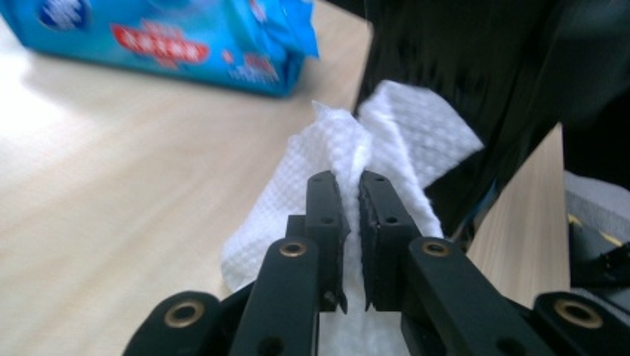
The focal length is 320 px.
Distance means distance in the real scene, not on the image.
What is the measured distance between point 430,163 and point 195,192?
0.431 ft

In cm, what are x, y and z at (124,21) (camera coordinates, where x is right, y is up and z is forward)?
(-12.6, 10.3, 21.0)

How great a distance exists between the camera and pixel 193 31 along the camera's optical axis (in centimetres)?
22.4

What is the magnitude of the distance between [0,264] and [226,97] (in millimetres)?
160

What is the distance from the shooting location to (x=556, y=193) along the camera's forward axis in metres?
0.27

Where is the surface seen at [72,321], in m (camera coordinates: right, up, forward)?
(-0.099, -0.058, 0.130)

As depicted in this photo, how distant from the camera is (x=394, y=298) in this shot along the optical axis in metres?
0.07

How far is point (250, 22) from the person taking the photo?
228mm

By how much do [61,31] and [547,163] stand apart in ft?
1.30

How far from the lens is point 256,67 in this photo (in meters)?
0.24

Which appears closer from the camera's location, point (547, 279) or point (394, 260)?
point (394, 260)

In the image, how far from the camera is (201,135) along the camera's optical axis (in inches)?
8.36

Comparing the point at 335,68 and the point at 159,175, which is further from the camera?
the point at 335,68

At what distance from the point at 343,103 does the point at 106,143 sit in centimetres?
17.7

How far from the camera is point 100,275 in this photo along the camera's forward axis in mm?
144

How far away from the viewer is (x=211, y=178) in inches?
7.58

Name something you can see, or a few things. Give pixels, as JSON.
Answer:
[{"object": "wipe", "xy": [333, 159]}]

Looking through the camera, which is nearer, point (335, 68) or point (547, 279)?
point (547, 279)
